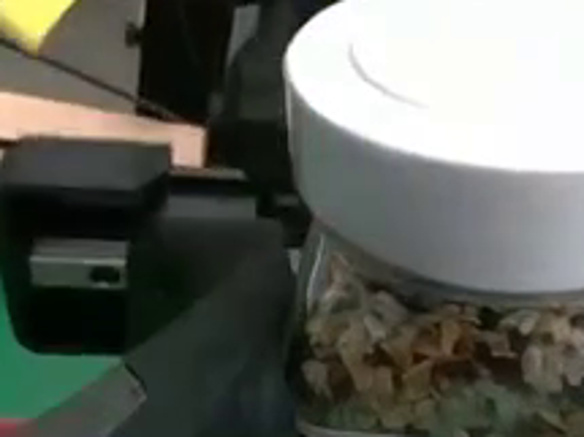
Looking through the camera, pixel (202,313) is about 90 millimeters away.
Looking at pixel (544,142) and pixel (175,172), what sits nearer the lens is pixel (544,142).
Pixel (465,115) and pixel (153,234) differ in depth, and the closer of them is pixel (465,115).
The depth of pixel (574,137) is 68 millimeters.
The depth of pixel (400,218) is 72 millimeters.
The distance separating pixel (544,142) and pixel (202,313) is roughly 39 millimeters.
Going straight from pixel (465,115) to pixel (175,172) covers 109 millimeters.
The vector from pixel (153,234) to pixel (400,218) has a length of 98 millimeters.
